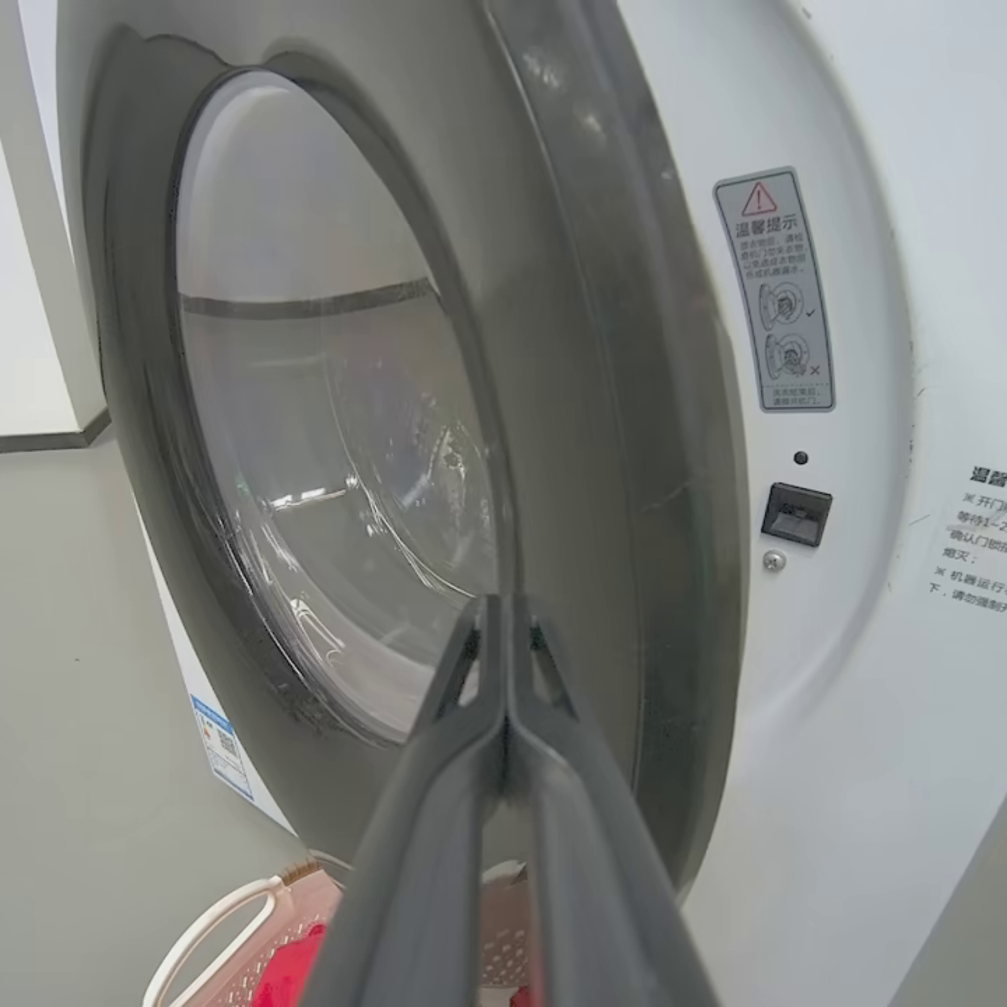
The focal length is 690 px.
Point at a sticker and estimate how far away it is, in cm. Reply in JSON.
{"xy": [758, 200], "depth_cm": 23.5}
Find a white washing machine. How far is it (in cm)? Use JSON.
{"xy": [659, 358], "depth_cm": 13.7}
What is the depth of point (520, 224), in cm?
14.2
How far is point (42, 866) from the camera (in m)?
0.620
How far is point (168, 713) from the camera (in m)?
0.805
